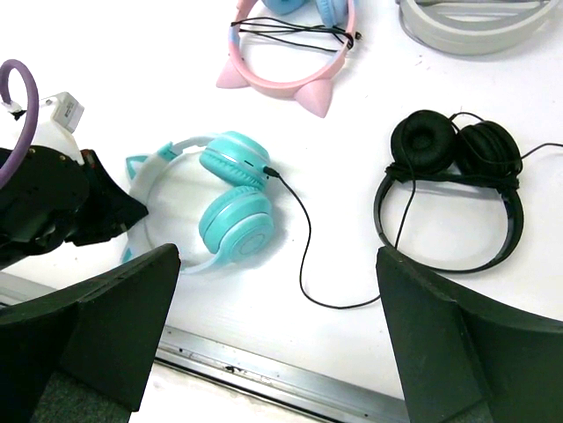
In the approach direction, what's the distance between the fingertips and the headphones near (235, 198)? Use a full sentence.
Along the gripper's pointing direction, the headphones near (235, 198) lie ahead of the fingertips by 16.1 centimeters.

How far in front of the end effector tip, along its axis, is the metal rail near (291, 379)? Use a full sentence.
Depth-wise, along the approach, the metal rail near (291, 379) lies in front of the fingers by 1.9 centimeters.

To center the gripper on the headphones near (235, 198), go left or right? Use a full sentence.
For alignment with the headphones near (235, 198), the direction of travel is left.

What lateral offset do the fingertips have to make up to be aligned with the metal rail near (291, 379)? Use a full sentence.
The TCP must translate sideways to align with the metal rail near (291, 379), by 0.8 centimeters right.

